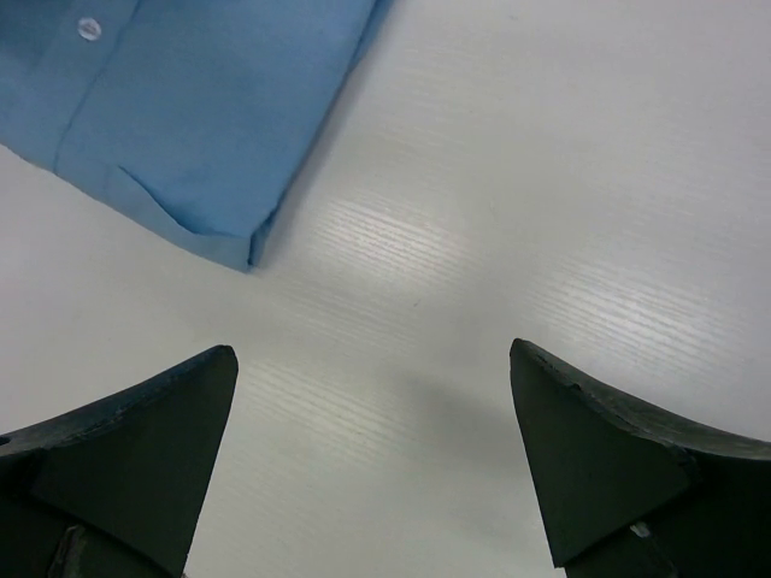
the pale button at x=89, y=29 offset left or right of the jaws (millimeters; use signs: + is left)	187
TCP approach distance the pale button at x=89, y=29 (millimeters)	246
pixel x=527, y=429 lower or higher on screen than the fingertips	lower
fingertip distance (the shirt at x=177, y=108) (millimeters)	223
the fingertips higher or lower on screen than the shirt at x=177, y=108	lower
